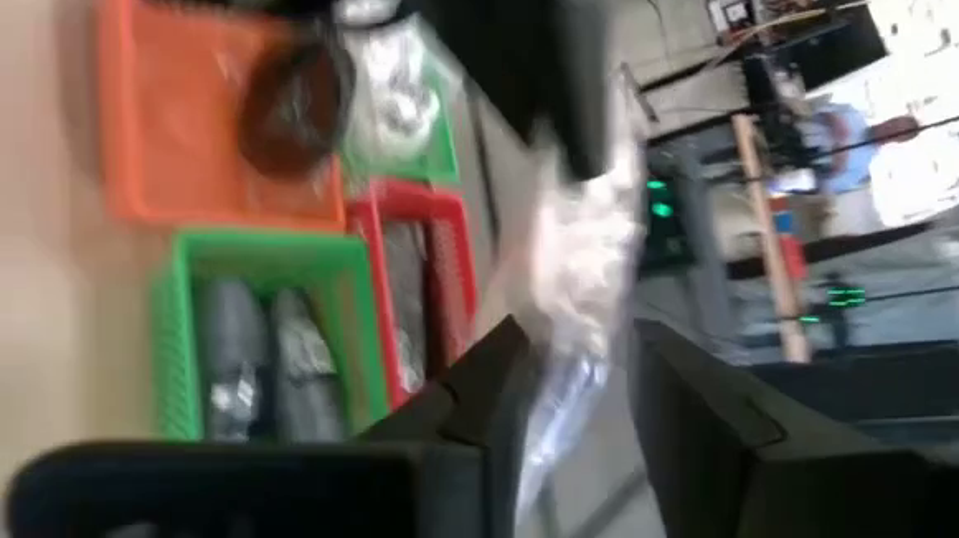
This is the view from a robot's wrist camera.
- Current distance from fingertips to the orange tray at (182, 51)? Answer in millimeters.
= 326
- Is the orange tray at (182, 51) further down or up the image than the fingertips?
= up
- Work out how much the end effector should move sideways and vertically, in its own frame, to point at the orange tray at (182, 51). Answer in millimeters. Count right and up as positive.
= (-217, 51)
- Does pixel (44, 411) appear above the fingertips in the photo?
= no
